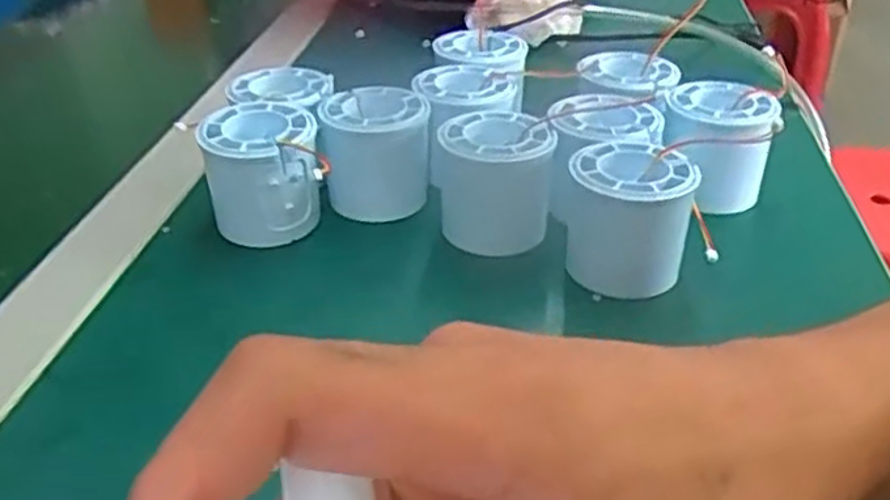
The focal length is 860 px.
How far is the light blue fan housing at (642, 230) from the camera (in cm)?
38.6
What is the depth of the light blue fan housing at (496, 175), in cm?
42.0
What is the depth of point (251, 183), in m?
0.398
